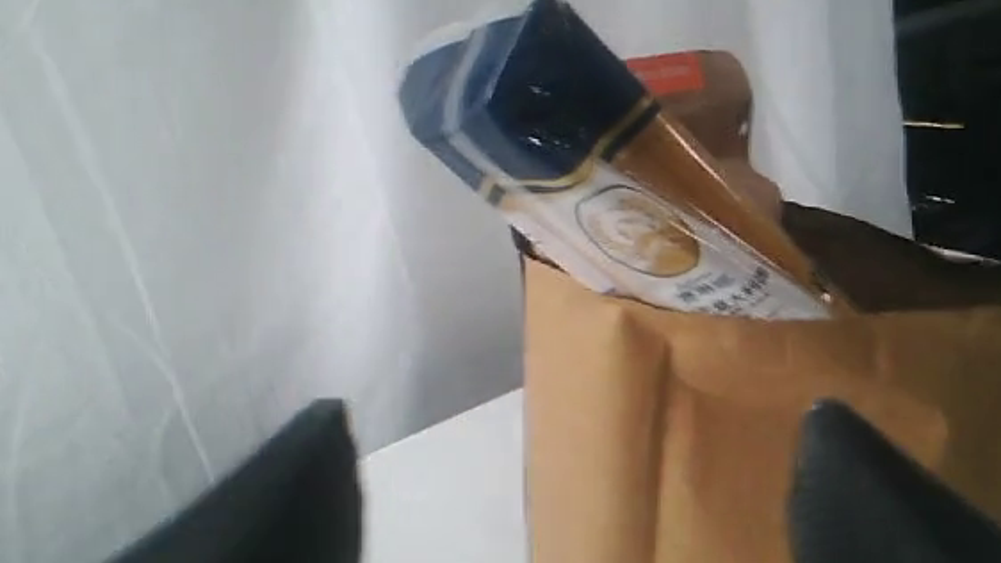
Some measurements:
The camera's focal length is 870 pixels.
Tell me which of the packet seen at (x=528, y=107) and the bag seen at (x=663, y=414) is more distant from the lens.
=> bag
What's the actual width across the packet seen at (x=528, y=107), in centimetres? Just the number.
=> 6.0
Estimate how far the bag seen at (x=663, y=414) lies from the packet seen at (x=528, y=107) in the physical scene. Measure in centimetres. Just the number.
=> 12.3
